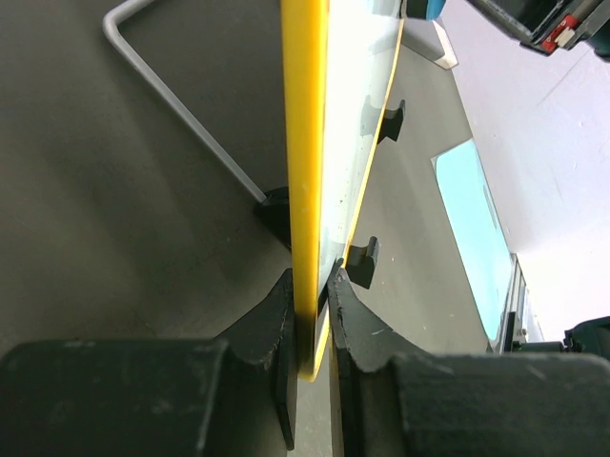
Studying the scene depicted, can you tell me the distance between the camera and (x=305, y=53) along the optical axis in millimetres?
55

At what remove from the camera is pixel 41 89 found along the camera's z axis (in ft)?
0.387

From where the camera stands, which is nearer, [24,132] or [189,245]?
[24,132]

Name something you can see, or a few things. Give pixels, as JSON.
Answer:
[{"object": "wire stand", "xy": [181, 105]}]

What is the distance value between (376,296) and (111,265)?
18.5 centimetres

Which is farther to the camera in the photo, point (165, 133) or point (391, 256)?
point (391, 256)

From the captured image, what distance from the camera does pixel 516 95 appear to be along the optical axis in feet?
2.203

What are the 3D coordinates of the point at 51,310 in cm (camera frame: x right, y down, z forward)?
(-7.5, 2.4, 10.7)

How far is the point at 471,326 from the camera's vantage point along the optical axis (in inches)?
16.96

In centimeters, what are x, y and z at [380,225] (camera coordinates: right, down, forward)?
(5.6, -0.3, 29.7)

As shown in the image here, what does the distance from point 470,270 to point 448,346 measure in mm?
152

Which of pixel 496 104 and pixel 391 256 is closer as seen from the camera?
pixel 391 256

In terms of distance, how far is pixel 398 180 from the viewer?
0.348 meters

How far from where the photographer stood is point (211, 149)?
0.559ft

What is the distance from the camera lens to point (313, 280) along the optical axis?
97 millimetres

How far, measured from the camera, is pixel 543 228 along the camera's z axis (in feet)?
2.396

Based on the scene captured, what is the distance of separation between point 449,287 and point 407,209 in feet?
0.364

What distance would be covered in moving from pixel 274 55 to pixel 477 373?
0.764 ft
